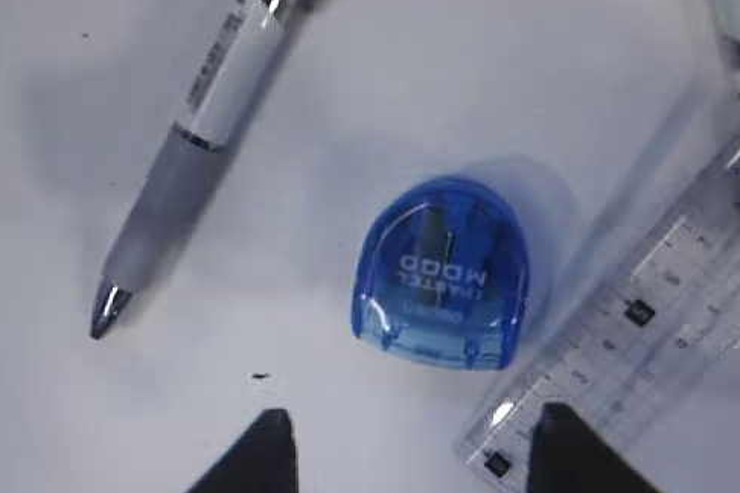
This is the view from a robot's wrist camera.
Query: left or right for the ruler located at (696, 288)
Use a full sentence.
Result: In the photo, the ruler located at (696, 288) is found to the right of the gripper.
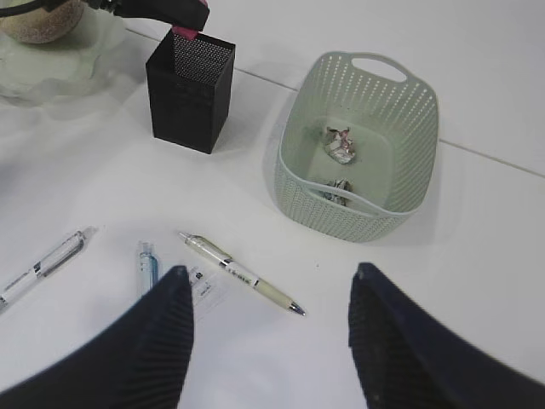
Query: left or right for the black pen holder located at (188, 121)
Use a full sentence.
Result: In the photo, the black pen holder located at (188, 121) is found to the left of the gripper.
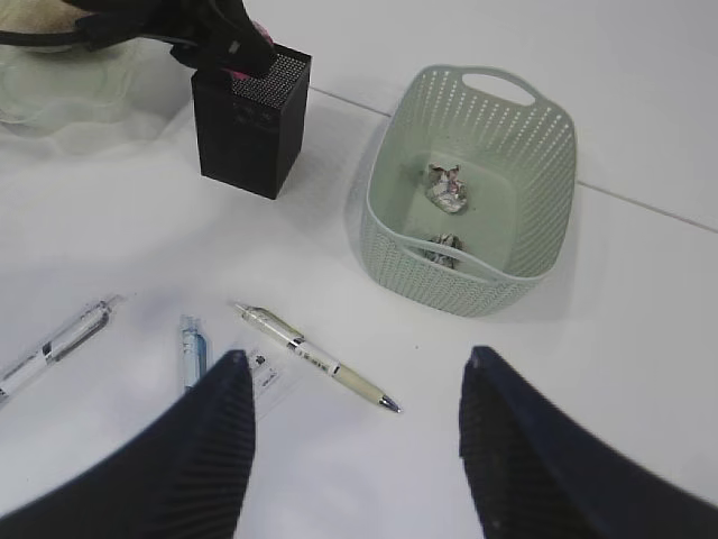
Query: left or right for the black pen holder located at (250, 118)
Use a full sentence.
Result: In the photo, the black pen holder located at (250, 118) is found to the left of the gripper.
